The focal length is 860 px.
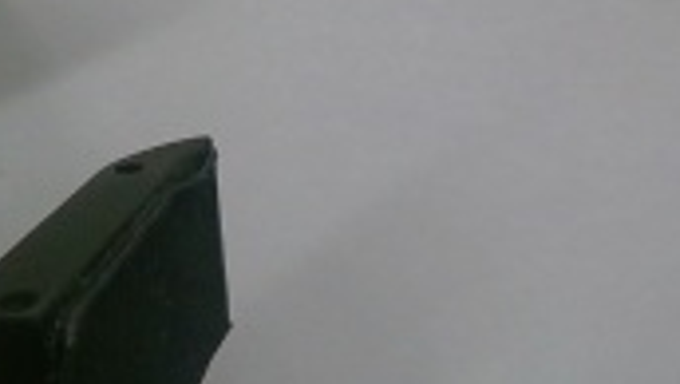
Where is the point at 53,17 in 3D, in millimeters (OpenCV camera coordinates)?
(-66, -41, 212)

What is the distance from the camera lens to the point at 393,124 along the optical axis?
214 mm

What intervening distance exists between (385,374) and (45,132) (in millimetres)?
89

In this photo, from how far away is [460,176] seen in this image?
0.209 metres

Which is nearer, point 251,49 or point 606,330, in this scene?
point 606,330

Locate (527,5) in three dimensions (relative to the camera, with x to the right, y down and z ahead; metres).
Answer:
(0.056, -0.055, 0.248)

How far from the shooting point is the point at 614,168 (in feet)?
0.722

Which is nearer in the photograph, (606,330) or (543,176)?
(606,330)

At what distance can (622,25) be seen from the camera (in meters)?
0.252

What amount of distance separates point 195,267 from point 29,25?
0.443 ft

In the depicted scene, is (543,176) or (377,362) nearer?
(377,362)

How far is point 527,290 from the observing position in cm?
19.5

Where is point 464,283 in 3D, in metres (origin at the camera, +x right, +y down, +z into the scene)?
(0.029, 0.021, 0.193)

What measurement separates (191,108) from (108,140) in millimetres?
20

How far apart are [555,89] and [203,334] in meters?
0.159

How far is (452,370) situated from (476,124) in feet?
0.222

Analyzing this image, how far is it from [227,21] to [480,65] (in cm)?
6.7

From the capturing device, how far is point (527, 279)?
0.197 m

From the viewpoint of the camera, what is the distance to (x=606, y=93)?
0.235m

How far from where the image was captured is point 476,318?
0.620 feet

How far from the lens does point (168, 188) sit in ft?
0.299
